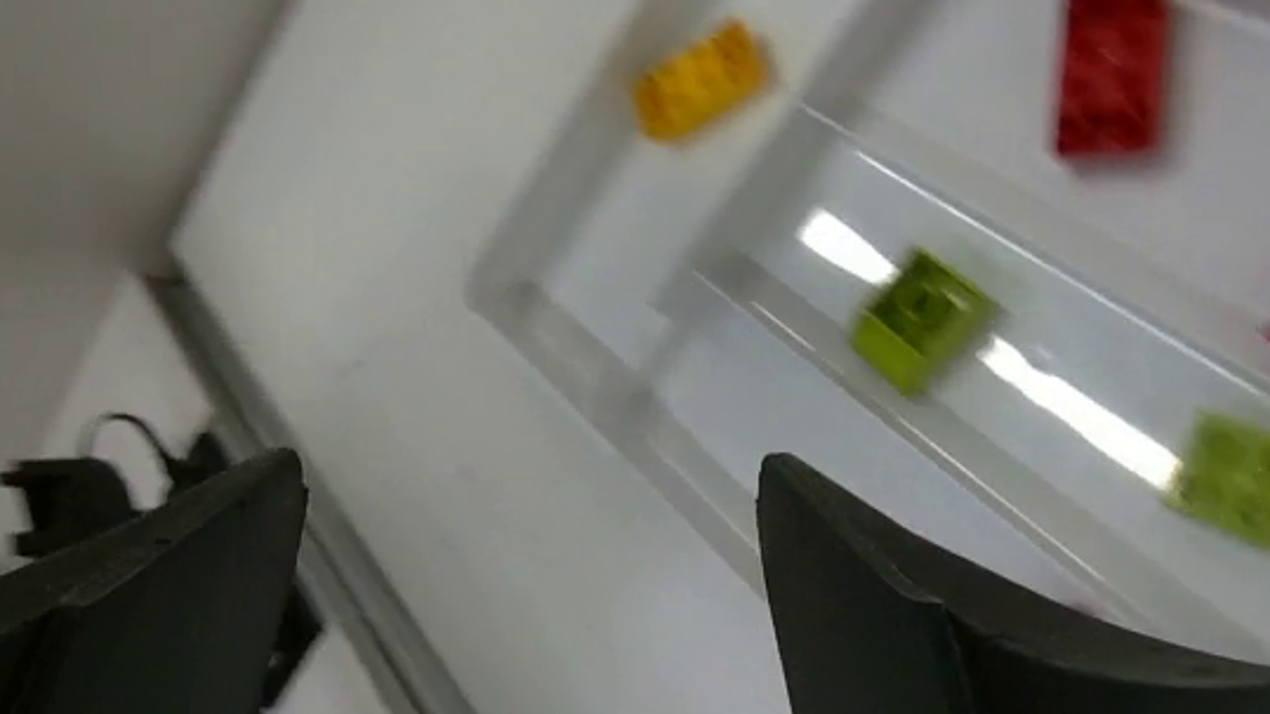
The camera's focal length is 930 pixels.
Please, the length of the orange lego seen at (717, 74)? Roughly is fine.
6 cm.
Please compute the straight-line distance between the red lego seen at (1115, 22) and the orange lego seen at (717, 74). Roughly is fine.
16 cm.
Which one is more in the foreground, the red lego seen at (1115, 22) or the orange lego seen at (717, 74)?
The red lego.
